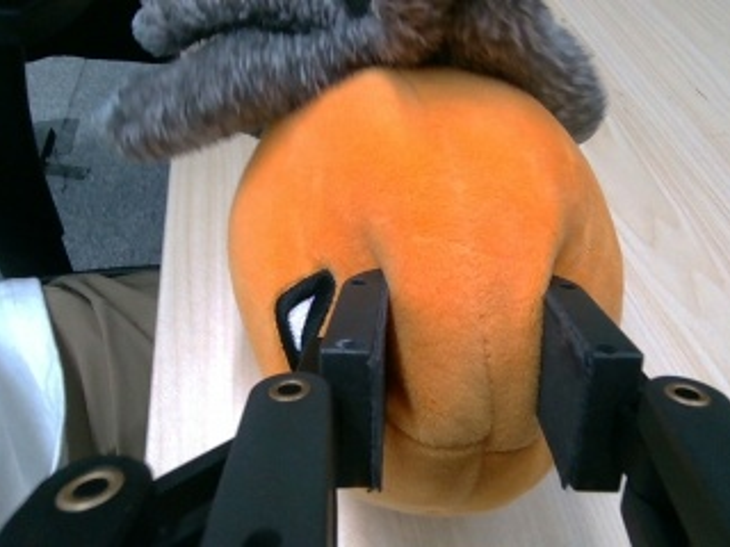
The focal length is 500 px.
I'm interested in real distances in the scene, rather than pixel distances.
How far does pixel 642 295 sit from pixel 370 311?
190 millimetres

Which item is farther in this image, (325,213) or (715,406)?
(325,213)

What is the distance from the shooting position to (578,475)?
74mm

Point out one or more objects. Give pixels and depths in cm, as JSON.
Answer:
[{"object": "orange plush", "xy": [427, 194], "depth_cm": 9.0}]

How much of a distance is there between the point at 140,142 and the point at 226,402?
0.320 feet

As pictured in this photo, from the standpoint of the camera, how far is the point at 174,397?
7.60 inches

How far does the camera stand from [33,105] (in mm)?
1361

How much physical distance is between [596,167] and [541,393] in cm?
22.9

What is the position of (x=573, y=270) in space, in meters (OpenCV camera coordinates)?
(0.044, -0.001, 0.102)

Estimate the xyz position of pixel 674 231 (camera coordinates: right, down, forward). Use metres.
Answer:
(0.161, -0.022, 0.245)

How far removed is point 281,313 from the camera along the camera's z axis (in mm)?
100

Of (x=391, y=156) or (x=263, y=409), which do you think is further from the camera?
(x=391, y=156)

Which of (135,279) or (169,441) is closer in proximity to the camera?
(169,441)

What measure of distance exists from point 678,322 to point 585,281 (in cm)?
14.2

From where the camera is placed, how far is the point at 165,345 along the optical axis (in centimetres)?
20.6

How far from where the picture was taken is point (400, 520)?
0.166 m

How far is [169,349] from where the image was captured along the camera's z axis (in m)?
0.205

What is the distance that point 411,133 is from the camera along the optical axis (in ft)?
0.318
